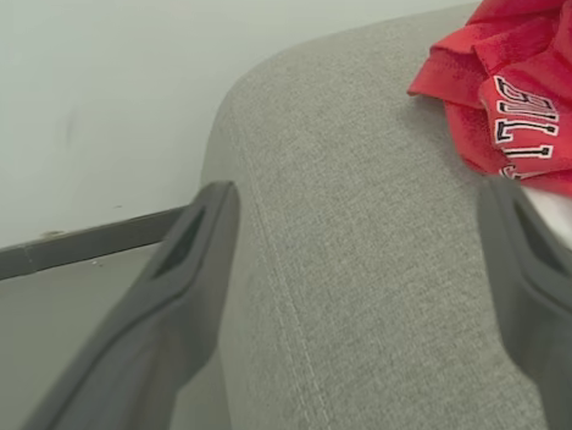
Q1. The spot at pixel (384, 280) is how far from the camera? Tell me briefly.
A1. Roughly 23.9 cm from the viewpoint.

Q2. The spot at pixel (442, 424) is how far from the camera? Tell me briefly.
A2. Roughly 19.1 cm from the viewpoint.

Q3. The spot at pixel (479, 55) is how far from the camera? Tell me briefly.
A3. Roughly 24.7 cm from the viewpoint.

